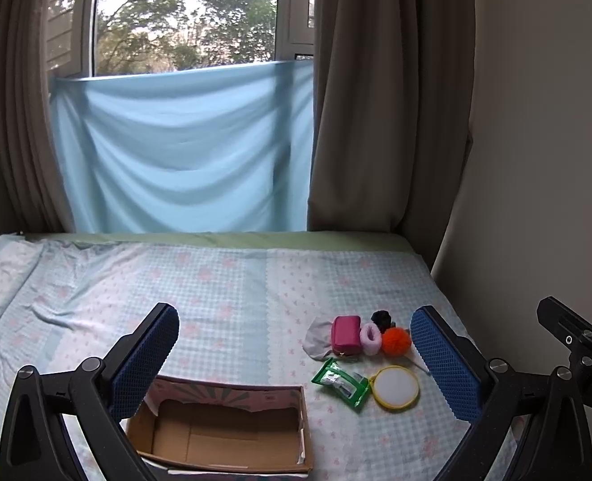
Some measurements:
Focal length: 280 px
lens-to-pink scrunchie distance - 61.5 centimeters
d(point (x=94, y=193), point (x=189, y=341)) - 100.1 centimeters
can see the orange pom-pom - Yes
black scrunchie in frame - Yes
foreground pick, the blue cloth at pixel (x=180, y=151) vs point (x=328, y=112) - Point (x=328, y=112)
